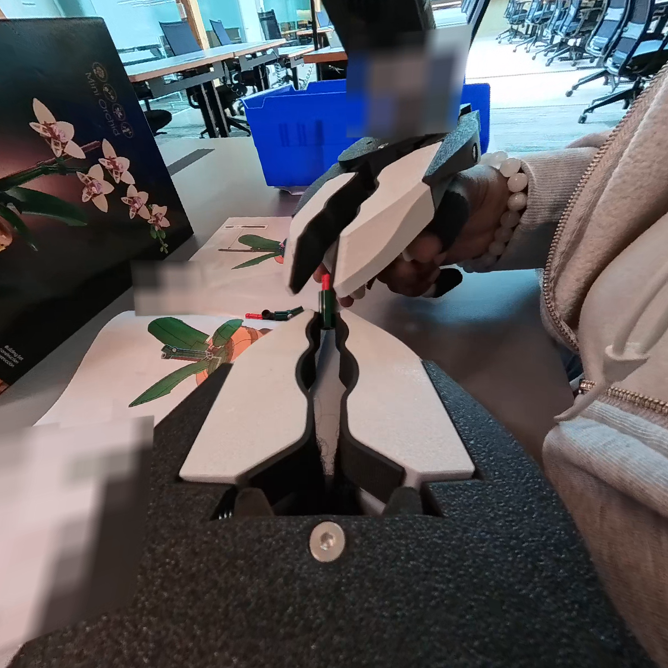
Question: How far would I have to move to get from point (285,31) to point (470,380) in a straight line? Give it in meters. Tell me briefly.
Answer: I'd say 6.89m.

Question: Which is farther away in this picture, point (627,17) or point (470,380)? Tell me briefly.
Answer: Point (627,17), I'd say.

Question: What depth would a depth sensor at the camera report for point (88,46)? Give it in meters. Tell me briefly.
Answer: Estimated at 0.23m.

Question: please estimate depth for point (285,31)
Give it in meters. Tell me briefly.
Answer: The camera is 4.88m from point (285,31).

Question: What is the depth value of point (592,372)? Give it in meters. Tell me briefly.
Answer: 0.14m.

Question: What's the spatial distance between point (166,68) and point (592,372)? Give it in meters. Tell me briefly.
Answer: 2.69m or so.

Question: I'd like the distance from the camera to point (579,124). Give it in meters. Tell me briefly.
Answer: I'd say 2.77m.

